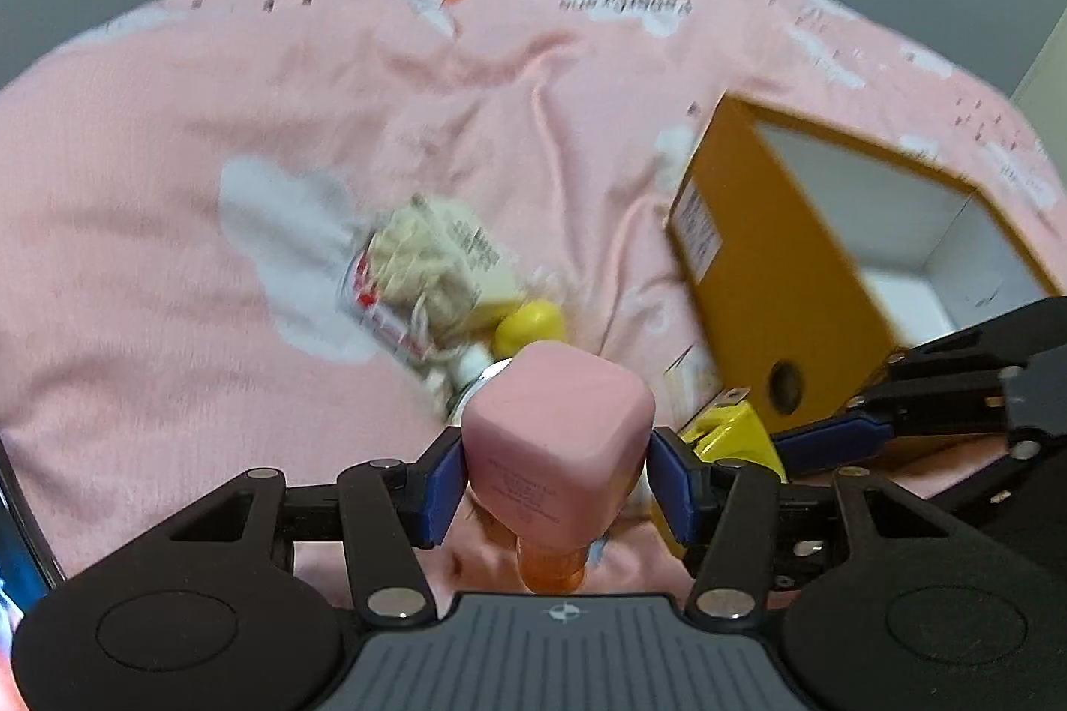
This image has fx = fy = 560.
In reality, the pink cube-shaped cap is 0.045 m wide.
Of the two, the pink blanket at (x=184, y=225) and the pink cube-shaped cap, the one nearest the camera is the pink cube-shaped cap.
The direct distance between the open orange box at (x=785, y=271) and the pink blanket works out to 0.269 m.
